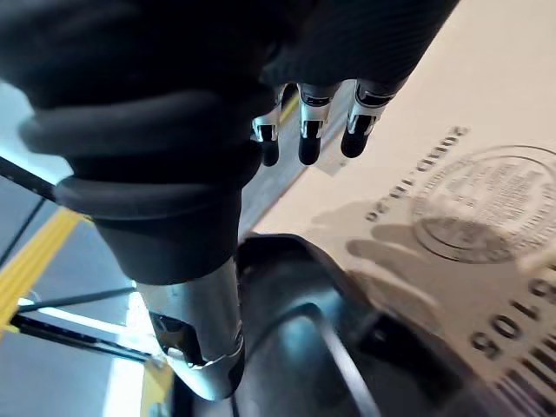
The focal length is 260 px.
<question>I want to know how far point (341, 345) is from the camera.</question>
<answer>17.9cm</answer>
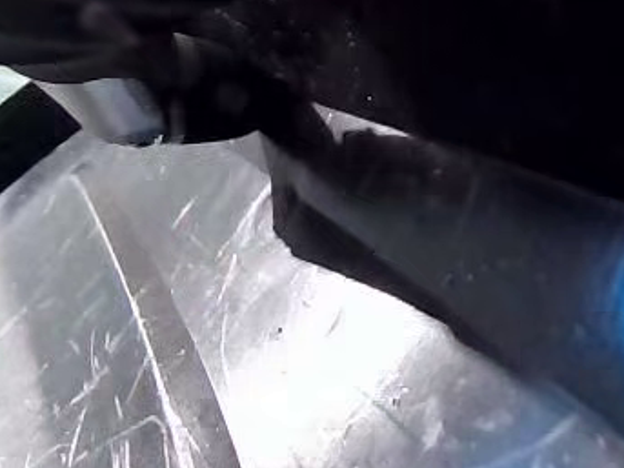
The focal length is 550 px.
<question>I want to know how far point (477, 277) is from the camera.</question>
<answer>7.1cm</answer>
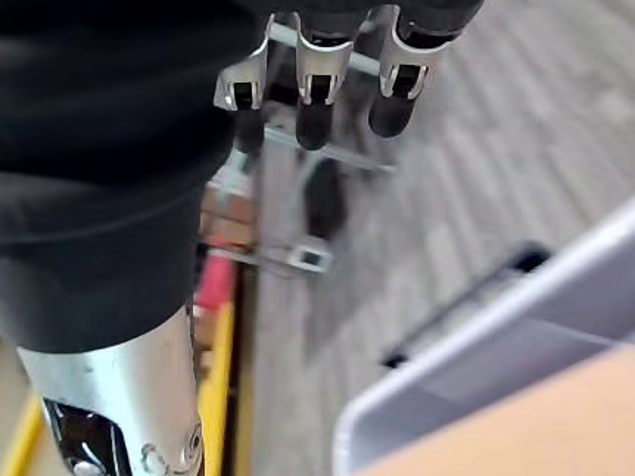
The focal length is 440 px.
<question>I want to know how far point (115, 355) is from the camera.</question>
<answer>6.7cm</answer>
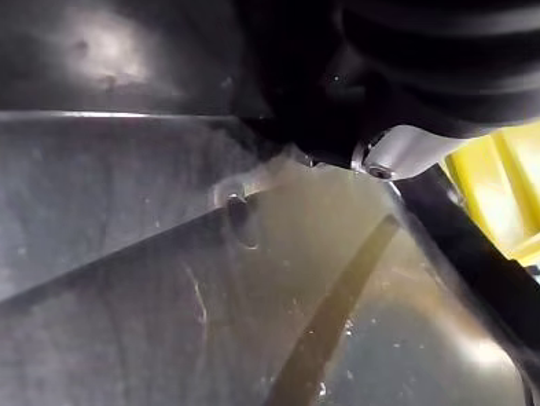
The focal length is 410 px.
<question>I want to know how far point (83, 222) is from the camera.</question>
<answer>7.5cm</answer>
